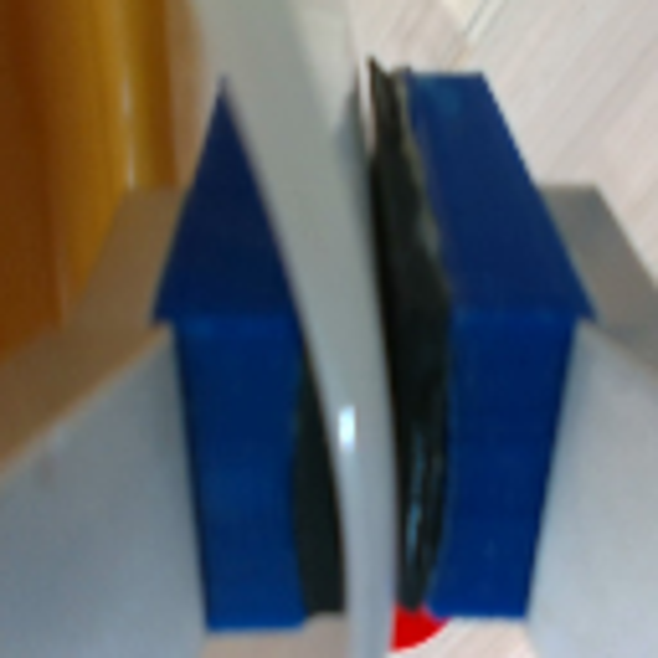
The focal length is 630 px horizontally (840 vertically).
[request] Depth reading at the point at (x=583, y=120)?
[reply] Depth: 30.0 cm.
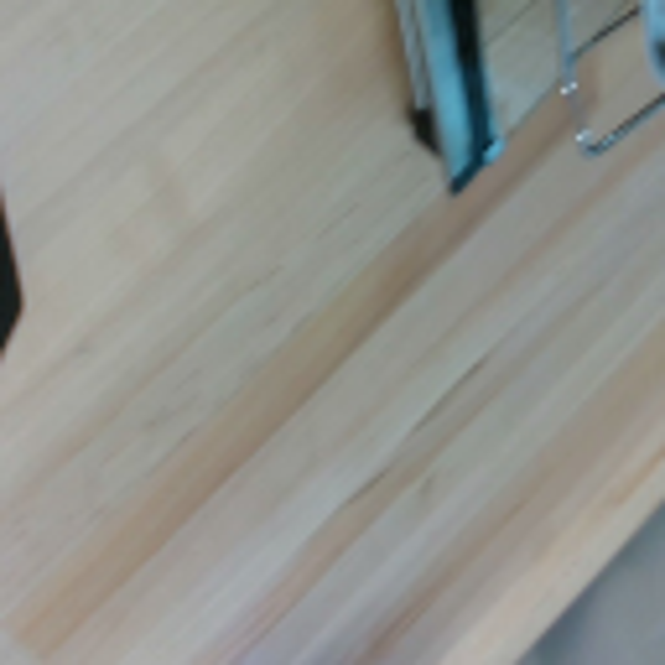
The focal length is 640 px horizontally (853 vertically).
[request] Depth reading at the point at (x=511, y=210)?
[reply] Depth: 38.5 cm.
